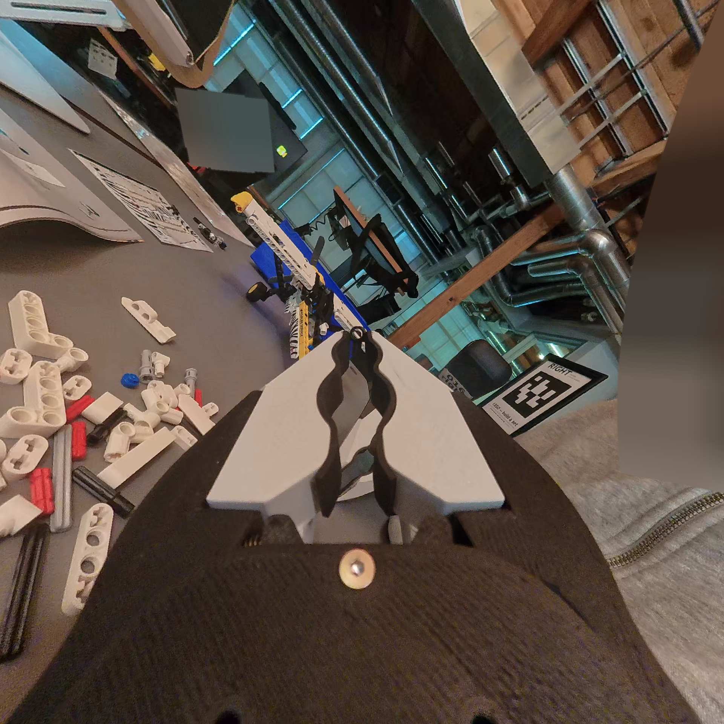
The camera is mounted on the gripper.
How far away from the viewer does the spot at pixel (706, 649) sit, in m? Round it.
About 0.13 m.

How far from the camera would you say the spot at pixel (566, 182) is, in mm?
About 2414 mm.

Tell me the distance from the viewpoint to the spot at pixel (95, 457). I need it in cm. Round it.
About 12 cm.

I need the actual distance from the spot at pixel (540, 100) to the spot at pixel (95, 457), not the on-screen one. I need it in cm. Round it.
About 324 cm.

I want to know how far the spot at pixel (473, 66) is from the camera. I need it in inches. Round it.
About 90 in.

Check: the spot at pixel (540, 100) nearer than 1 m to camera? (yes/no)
No.

